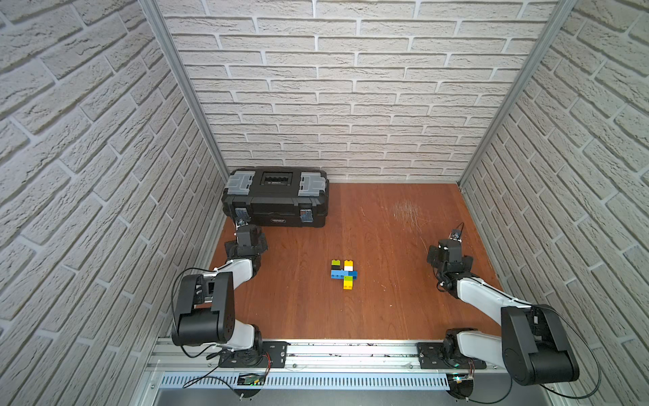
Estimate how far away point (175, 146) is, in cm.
85.0
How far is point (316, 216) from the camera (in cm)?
96.5
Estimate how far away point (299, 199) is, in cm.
93.1
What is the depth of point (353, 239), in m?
1.031
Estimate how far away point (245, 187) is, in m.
0.957
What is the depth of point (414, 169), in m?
1.215
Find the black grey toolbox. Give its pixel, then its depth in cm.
(252, 197), 92.1 cm
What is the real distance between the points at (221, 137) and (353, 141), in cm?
58.3
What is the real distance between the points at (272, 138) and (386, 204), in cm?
59.9
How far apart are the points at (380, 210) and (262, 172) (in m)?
0.544
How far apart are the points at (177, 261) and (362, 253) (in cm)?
67.9
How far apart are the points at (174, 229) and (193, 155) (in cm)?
30.2
